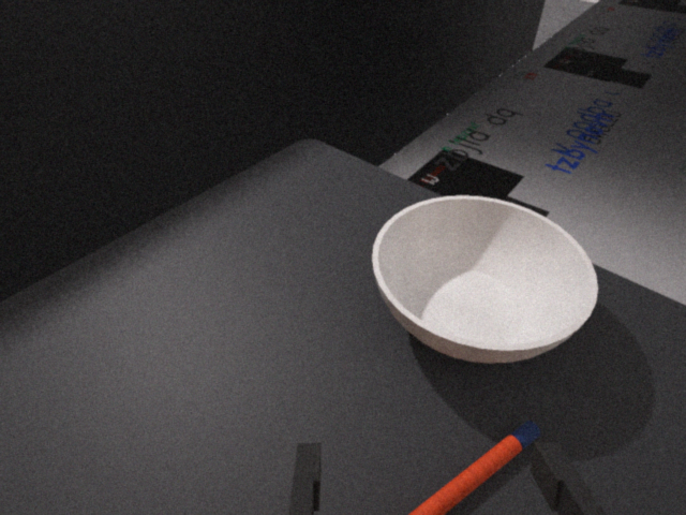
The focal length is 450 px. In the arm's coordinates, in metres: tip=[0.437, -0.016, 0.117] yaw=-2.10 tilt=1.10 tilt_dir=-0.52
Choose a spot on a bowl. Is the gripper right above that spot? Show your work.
Bowl: at (483, 278)
Going straight down, the gripper lands at: (414, 504)
Error right in the image ~ 0.058 m
Error up in the image ~ 0.125 m
Image right, in the arm's axes = (cos(yaw), sin(yaw)) = (cos(-2.10), sin(-2.10)) = (-0.505, -0.863)
Image up, in the arm's axes = (-sin(yaw), cos(yaw)) = (0.863, -0.505)
Move = error right * image right + error up * image up = 0.058 * (-0.505, -0.863) + 0.125 * (0.863, -0.505) = (0.079, -0.113) m
New position = tip + move = (0.437, -0.016) + (0.079, -0.113) = (0.516, -0.129) m
Length of the move = sqrt(0.079**2 + (-0.113)**2) = 0.138 m
Lined up (within 0.02 m)? 0.138 >= 0.02, so no
